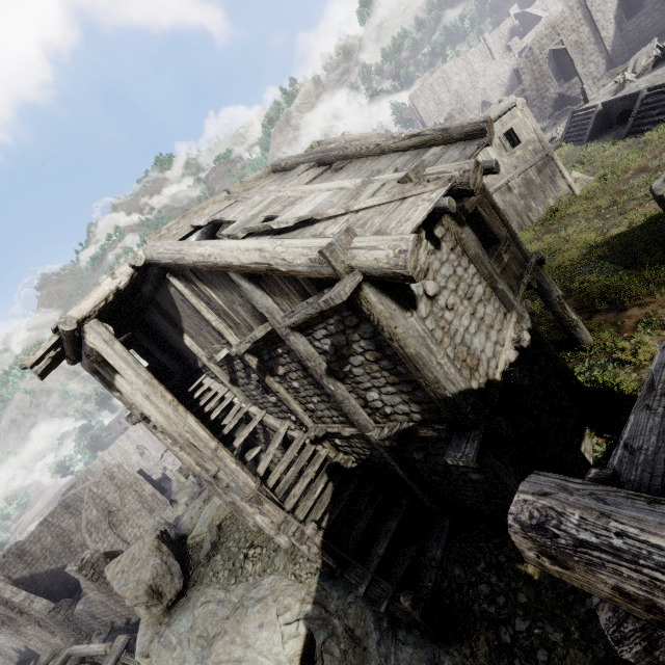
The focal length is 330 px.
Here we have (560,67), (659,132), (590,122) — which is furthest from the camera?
(560,67)

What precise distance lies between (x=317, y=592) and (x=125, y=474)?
31742 mm

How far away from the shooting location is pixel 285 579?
9695 mm

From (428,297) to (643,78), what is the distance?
83.9 feet

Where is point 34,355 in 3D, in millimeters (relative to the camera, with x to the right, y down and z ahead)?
(-5928, 466, 6621)

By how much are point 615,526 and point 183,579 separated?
50.6 ft

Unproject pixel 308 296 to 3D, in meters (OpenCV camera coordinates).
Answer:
(-0.41, -0.60, 5.54)

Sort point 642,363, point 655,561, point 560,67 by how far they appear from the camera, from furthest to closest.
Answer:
1. point 560,67
2. point 642,363
3. point 655,561

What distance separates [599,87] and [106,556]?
54.5 m

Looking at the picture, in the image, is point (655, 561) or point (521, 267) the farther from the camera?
point (521, 267)

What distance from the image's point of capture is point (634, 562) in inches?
42.2

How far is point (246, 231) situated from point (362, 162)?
378 cm

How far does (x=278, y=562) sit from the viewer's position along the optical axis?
33.4 feet

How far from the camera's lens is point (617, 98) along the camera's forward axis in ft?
62.9

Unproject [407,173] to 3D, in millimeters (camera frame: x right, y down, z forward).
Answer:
(1299, -2751, 5734)

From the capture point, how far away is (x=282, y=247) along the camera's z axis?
16.7 ft

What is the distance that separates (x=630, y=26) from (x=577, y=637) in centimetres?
5000

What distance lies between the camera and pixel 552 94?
115 ft

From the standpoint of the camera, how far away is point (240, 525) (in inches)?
512

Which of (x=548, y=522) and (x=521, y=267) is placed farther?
(x=521, y=267)

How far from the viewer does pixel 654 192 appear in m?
9.18

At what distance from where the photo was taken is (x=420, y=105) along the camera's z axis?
175ft
